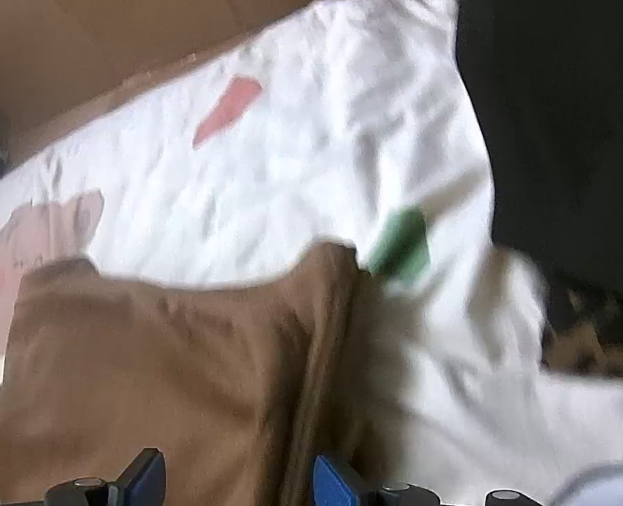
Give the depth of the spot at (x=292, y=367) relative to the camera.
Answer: 21.7 centimetres
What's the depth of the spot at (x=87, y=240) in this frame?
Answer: 42.3 centimetres
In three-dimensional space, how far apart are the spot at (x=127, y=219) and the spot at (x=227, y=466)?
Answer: 25.6 centimetres
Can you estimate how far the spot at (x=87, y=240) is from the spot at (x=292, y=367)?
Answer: 28.6 centimetres
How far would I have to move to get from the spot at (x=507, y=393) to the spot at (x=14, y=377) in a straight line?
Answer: 31.1 centimetres
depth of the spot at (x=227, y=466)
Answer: 21.4 centimetres
